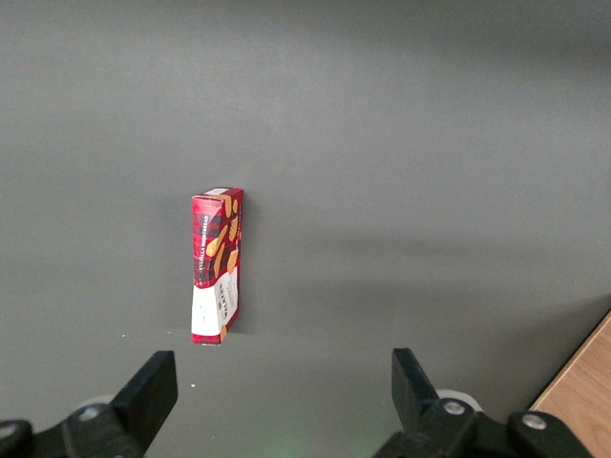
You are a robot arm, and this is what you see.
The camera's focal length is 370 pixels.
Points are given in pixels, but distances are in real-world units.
The straight-line distance between the spot at pixel (380, 85) and the spot at pixel (56, 112) is 44.0 centimetres.
The z-distance from the camera to the spot at pixel (380, 85) is 48.8 centimetres.
The photo places the spot at pixel (42, 202) at a depth of 53.4 centimetres.
The distance between the lens and the spot at pixel (56, 112) is 50.2 centimetres.
In camera coordinates, the spot at pixel (210, 51) has a depth of 48.0 centimetres.
The range from the camera to the spot at pixel (337, 75) is 48.6 centimetres.
The photo places the spot at pixel (296, 86) at a depth of 49.1 centimetres.
